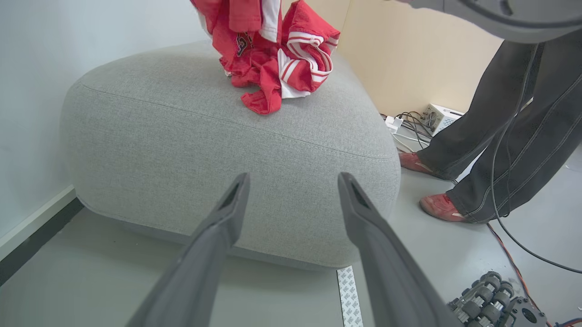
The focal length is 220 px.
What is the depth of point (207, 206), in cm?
33.9
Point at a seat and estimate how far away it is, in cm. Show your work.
Position in the image: (205, 127)
Edges: (60, 139), (399, 166)
Apparent span = √((399 - 60)² + (166 - 139)²) = 340 px
Physical span ≈ 51.3 cm
Depth = focal length × physical span / apparent span = 220 × 51.3 / 340 = 33.2 cm
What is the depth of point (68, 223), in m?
0.423
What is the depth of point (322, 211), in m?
0.330
